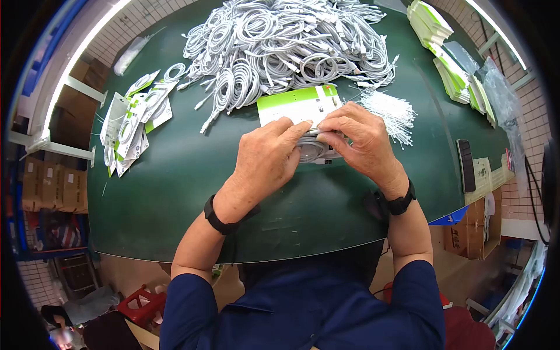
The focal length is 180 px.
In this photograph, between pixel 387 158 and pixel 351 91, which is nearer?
pixel 387 158

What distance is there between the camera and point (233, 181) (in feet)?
0.87

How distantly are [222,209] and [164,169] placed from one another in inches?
10.74

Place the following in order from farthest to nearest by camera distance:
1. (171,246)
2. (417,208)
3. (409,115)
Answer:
(171,246) > (409,115) > (417,208)

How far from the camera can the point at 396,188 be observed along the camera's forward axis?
243mm

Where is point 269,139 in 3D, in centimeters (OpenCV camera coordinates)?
(-1.3, -5.7, 22.9)

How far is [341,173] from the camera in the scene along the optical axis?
1.260ft

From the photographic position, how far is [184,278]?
258 mm

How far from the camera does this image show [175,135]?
42.1 centimetres

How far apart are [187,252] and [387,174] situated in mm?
361

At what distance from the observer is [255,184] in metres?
0.25

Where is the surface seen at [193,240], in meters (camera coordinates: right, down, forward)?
(-0.154, 0.102, 0.285)

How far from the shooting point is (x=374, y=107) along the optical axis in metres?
0.36

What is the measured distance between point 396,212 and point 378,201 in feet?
0.13

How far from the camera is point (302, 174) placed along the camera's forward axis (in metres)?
0.39

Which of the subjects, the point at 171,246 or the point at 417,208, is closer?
the point at 417,208

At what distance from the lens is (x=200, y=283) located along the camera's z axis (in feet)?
0.88

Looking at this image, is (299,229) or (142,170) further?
(142,170)

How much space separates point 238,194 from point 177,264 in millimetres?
210

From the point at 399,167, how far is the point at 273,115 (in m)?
0.26

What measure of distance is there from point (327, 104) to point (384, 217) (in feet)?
0.86

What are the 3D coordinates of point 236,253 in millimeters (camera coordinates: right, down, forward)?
(-97, 156, 375)

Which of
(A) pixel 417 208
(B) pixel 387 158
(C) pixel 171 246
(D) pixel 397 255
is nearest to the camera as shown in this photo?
(B) pixel 387 158
